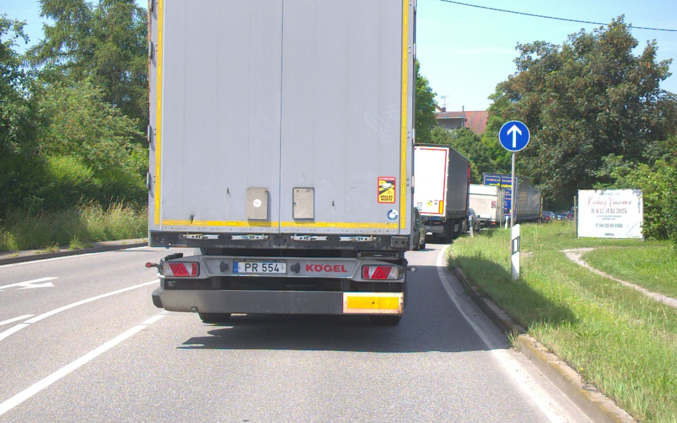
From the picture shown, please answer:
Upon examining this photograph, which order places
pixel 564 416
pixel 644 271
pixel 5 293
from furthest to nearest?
1. pixel 644 271
2. pixel 5 293
3. pixel 564 416

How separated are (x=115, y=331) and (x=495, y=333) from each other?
4256 mm

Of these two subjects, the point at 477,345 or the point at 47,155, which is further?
the point at 47,155

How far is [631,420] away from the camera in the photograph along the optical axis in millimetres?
7756

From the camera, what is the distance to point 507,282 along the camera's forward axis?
752 inches

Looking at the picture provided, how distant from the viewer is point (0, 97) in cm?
3028

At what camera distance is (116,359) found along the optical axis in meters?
11.3

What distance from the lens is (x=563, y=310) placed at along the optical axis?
13.8 meters

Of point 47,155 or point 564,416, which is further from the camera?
point 47,155

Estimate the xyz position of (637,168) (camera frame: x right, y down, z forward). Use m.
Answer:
(10.89, -1.54, 44.66)

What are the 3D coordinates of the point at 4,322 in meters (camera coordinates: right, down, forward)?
(-3.89, 1.28, 14.28)

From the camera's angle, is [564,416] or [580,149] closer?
[564,416]

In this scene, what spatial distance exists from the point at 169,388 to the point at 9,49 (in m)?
22.8

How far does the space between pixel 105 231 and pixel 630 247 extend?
16075 mm

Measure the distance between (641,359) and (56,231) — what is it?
78.9ft

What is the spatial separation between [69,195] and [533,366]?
25.8m

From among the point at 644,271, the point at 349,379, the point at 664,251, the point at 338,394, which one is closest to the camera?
the point at 338,394

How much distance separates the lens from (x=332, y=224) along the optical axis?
11712 mm

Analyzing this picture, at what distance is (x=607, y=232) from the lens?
4529 cm

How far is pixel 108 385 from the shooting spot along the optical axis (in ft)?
32.1

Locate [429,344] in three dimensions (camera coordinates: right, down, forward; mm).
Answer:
(938, 1367, 12659)

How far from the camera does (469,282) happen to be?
22500 mm

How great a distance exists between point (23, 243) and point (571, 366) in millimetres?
21793
